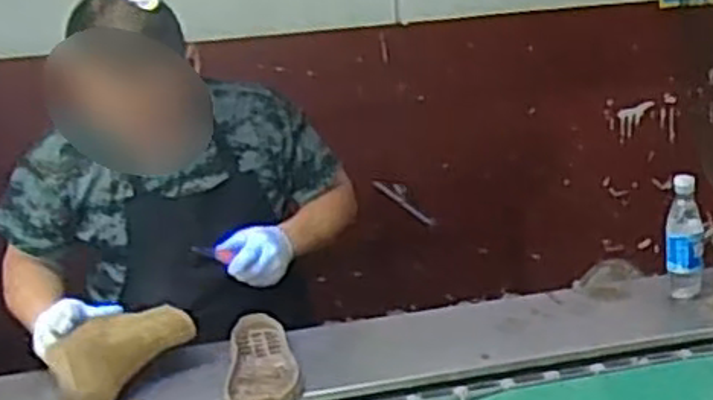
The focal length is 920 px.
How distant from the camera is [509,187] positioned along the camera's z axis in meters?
2.72

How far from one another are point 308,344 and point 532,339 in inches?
13.81

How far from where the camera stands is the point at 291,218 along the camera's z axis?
171.9cm

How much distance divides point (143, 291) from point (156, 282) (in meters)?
0.03

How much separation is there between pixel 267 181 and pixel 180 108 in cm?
18.9

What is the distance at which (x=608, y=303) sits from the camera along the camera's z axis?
4.885ft

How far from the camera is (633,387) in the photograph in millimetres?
1274

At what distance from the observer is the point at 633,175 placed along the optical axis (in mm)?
2704

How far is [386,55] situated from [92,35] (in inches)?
44.97

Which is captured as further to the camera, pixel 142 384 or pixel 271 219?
pixel 271 219

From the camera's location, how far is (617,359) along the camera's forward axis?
53.09 inches

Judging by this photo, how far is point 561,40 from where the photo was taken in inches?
101.77

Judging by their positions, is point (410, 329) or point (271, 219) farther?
point (271, 219)

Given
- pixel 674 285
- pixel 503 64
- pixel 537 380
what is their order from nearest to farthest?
pixel 537 380
pixel 674 285
pixel 503 64

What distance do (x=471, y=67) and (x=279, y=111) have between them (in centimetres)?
99.4

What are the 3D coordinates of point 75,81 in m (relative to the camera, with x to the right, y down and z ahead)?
(-0.410, -0.175, 1.479)

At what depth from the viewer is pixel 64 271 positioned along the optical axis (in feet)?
5.71

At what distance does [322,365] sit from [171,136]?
47.4 cm

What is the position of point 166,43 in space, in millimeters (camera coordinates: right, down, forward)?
(-285, -241, 1511)

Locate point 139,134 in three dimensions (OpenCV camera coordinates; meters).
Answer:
(-0.342, -0.104, 1.580)

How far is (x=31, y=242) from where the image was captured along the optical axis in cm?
170.3

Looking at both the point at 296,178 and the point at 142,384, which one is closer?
the point at 142,384

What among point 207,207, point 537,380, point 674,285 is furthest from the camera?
point 207,207
